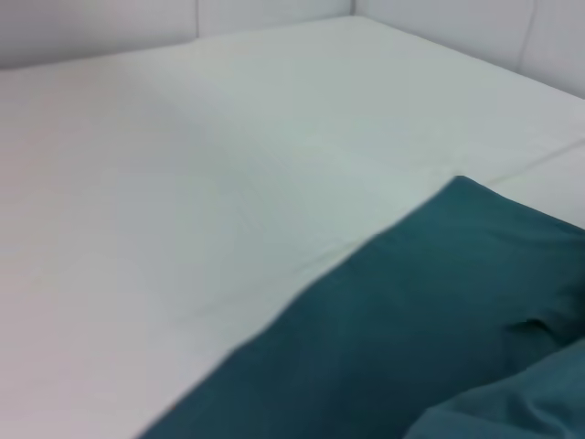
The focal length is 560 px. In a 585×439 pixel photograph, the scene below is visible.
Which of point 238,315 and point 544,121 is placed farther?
point 544,121

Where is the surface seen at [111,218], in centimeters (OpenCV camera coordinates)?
(-16.1, -0.4, 51.8)

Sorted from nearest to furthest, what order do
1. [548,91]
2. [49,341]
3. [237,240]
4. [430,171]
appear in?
[49,341], [237,240], [430,171], [548,91]

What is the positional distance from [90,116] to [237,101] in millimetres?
191

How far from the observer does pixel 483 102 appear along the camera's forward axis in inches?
32.50

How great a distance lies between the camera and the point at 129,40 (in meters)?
0.899

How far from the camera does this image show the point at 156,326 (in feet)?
1.341

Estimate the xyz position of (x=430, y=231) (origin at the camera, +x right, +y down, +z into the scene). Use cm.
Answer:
(13.7, 0.9, 53.4)

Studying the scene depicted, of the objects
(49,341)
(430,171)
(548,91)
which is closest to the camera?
(49,341)

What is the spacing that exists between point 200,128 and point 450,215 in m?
0.318

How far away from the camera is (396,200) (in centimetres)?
58.0

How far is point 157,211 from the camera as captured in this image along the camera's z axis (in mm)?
532

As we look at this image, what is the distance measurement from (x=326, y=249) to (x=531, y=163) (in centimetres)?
32.5

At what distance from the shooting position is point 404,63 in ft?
3.104

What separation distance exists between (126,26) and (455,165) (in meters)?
0.560

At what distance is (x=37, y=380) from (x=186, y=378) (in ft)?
0.310

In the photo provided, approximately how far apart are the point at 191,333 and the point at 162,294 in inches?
1.94

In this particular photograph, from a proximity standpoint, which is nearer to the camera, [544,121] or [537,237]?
[537,237]

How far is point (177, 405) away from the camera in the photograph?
35.3cm

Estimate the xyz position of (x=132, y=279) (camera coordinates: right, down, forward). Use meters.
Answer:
(-0.124, 0.045, 0.450)

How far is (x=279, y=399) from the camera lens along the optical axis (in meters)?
0.358

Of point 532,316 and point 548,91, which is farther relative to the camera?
point 548,91

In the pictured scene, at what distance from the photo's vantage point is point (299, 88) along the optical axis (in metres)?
0.823
